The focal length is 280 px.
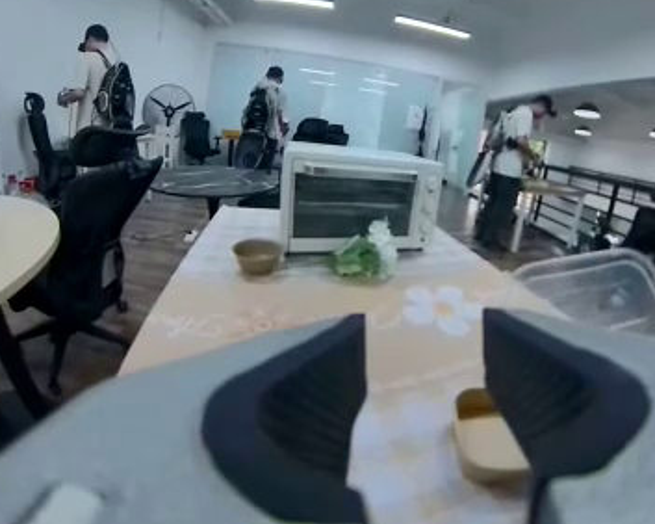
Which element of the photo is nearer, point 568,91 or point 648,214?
point 648,214

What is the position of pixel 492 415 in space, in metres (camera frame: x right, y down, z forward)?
(0.194, 0.215, 0.325)

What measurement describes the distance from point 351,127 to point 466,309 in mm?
4867

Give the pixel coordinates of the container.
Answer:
(613,288)

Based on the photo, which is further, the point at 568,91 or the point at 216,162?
the point at 216,162

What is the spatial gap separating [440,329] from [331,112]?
4993 mm

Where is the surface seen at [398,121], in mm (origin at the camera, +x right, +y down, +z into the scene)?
(1216, -2561, 4615)

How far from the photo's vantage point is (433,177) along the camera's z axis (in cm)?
69.1

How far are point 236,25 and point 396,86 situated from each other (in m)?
3.266

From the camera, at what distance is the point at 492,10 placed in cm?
285.6

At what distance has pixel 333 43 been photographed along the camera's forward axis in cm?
411.8

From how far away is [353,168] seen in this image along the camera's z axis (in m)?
0.642

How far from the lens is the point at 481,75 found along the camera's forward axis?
4098 millimetres

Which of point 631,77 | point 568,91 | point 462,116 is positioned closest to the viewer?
point 631,77

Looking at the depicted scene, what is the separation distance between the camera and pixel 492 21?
3.248m

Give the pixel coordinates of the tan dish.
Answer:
(488, 433)

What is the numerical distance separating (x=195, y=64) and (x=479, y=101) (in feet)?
18.142

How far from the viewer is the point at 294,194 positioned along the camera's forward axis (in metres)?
0.673

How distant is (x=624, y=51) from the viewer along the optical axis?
130.1 centimetres
